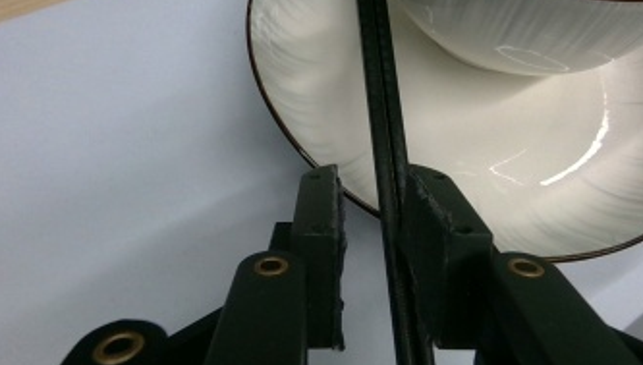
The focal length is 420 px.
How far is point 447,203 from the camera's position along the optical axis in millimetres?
81

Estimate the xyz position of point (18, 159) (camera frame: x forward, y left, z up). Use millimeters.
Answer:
(159, 113, 9)

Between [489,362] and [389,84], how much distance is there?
0.079 meters

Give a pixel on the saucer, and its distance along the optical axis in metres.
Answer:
(547, 163), 0.159 metres

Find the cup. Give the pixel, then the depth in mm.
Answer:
(547, 8), 110 mm

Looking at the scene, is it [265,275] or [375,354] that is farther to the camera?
[375,354]

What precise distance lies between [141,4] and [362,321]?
16.8 cm

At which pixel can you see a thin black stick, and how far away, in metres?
[387,182], 0.106 metres

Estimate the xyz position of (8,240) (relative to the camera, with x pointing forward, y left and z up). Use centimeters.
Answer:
(14.6, 10.8, -2.0)

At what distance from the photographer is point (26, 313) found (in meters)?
0.137

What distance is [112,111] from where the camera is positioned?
0.168 m

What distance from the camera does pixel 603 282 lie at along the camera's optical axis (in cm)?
14.8

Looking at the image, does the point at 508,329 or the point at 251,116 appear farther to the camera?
the point at 251,116

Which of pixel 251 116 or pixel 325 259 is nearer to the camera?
pixel 325 259

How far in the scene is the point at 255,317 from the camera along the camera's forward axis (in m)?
0.059

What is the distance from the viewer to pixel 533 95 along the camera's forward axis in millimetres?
171

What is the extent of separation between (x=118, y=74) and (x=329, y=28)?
9.1 centimetres

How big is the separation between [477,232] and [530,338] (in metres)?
0.021

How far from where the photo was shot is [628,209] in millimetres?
137

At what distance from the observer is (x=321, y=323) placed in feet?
0.246
